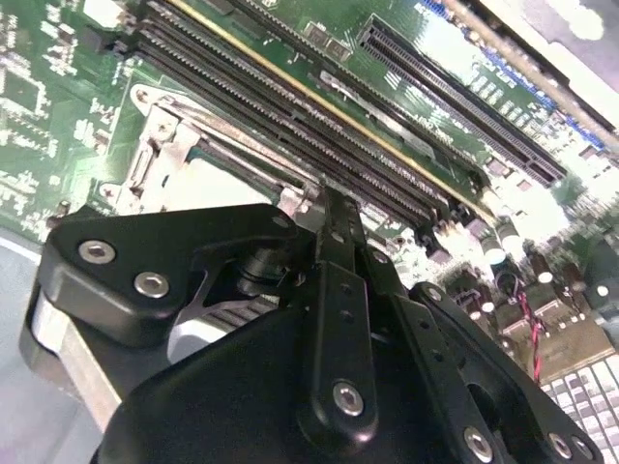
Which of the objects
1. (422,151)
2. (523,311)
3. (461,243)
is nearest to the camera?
(422,151)

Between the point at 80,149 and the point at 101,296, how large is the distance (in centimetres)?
13.6

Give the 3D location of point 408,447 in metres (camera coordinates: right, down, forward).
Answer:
(0.018, 0.038, 0.067)

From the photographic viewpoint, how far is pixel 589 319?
0.17 meters

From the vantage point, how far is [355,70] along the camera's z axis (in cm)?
13.7

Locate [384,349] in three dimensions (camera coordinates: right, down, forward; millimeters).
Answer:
(18, 28, 90)

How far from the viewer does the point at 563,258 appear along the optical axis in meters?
0.17

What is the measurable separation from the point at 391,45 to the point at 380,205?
66 millimetres

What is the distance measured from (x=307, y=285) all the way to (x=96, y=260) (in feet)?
0.15

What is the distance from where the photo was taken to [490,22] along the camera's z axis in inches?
2.47

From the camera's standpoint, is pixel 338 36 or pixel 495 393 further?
pixel 338 36

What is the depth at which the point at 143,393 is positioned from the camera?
0.184 ft

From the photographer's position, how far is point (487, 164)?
0.497 feet

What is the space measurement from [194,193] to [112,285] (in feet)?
0.35

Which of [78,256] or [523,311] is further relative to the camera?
[523,311]

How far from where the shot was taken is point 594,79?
0.214 ft

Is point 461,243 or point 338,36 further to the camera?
point 461,243

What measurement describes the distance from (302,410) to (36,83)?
0.559 ft

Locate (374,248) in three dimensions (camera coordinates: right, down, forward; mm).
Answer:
(23, 6, 130)

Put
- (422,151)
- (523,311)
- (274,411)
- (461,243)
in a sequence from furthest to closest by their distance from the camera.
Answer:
(523,311) → (461,243) → (422,151) → (274,411)

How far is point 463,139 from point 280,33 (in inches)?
3.09

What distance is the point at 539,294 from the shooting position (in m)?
0.18

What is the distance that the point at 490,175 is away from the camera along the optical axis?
0.511 feet
